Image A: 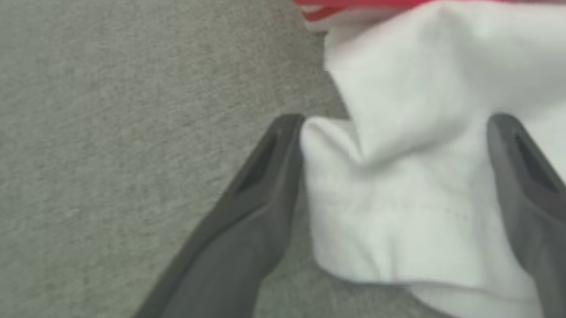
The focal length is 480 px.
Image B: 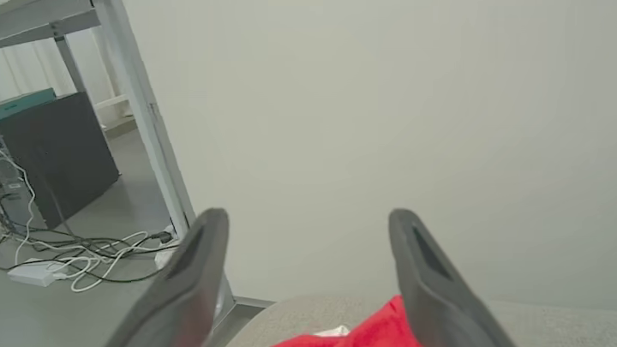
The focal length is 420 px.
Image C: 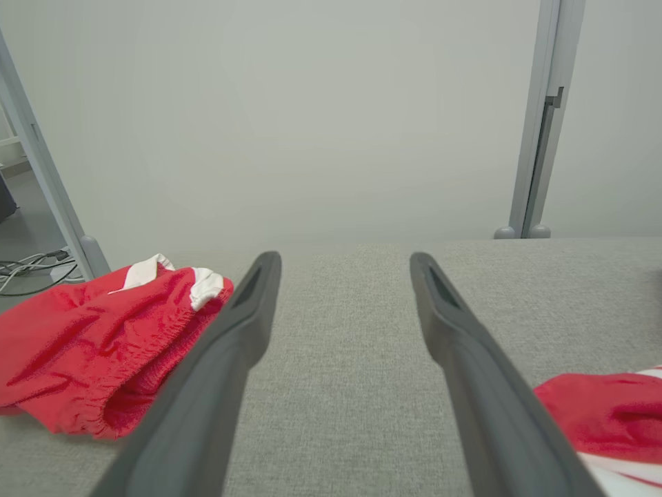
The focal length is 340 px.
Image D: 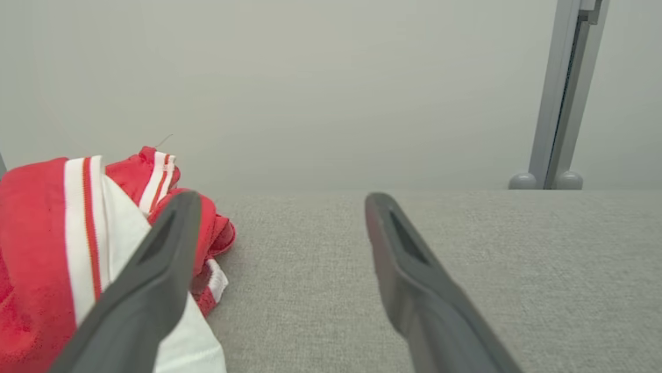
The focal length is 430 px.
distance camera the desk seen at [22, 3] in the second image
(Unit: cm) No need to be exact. 96 centimeters.
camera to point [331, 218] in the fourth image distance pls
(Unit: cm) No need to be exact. Somewhere near 40 centimeters.
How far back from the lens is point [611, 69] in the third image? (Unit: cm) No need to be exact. Roughly 50 centimeters.
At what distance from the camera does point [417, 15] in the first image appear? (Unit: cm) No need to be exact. Point [417, 15] in the first image sits about 9 centimeters away.
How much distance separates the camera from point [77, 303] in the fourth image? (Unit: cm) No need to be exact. 18 centimeters or so.
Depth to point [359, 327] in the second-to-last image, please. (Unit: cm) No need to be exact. I'd estimate 28 centimeters.
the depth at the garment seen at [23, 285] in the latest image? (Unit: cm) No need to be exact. Close to 17 centimeters.
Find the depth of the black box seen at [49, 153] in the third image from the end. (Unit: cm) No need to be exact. Approximately 170 centimeters.
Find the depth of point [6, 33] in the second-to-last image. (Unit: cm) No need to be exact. It's roughly 63 centimeters from the lens.
